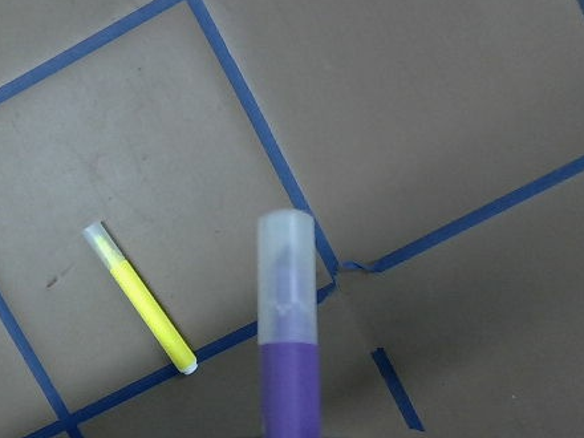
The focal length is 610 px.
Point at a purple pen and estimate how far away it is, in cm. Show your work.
Location: (287, 231)
Opposite edges: (264, 389), (319, 387)
Apparent size = sqrt((319 - 264)^2 + (389 - 387)^2) = 55 px
True size: about 1.5 cm
Depth = focal length * true size / apparent size = 610 * 1.5 / 55 = 16.6 cm
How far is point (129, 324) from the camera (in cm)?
46.8
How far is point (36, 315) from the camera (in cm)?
47.0
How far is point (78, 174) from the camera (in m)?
0.455
